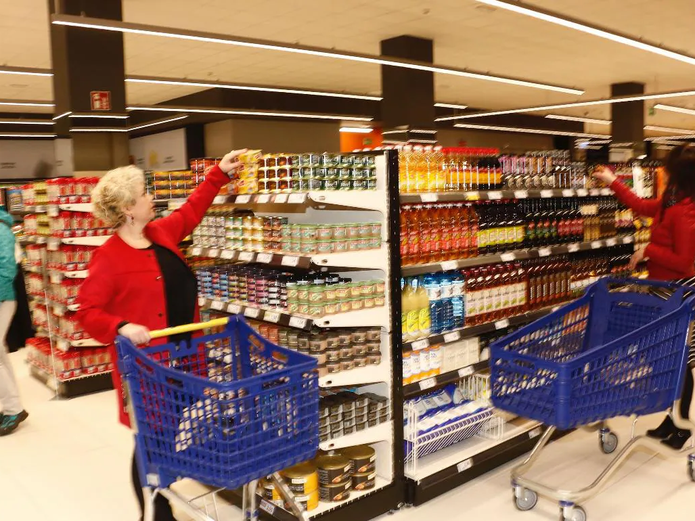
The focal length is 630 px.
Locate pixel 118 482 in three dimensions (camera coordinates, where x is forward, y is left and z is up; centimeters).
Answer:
(383, 139, -135)

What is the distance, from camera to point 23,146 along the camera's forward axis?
61.2 ft

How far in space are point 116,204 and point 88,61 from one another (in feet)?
16.6

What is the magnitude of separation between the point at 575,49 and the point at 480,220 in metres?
8.53

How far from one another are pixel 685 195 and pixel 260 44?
514 centimetres

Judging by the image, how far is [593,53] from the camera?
1139cm

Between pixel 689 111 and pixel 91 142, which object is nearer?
pixel 91 142

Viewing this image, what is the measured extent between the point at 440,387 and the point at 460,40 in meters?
7.71

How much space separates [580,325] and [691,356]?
3.32 ft

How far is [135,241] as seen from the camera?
2772 millimetres

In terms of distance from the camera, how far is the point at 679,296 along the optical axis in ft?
10.9

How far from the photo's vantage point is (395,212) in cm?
319

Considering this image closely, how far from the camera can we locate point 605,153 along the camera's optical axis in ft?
28.4

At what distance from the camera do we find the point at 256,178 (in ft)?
11.4

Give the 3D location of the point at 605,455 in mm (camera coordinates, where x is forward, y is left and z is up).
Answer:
(3959, -1620, -1223)

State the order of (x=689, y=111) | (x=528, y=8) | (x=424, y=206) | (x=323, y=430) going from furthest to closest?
(x=689, y=111) > (x=528, y=8) > (x=424, y=206) > (x=323, y=430)

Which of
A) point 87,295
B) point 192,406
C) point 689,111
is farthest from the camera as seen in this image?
point 689,111

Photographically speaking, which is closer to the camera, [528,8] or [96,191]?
[96,191]

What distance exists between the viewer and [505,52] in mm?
11244

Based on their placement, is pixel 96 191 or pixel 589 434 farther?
pixel 589 434

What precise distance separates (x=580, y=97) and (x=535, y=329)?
15245 millimetres

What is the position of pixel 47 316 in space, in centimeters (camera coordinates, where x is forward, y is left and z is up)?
(588, 278, -52)

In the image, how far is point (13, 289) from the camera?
484 cm
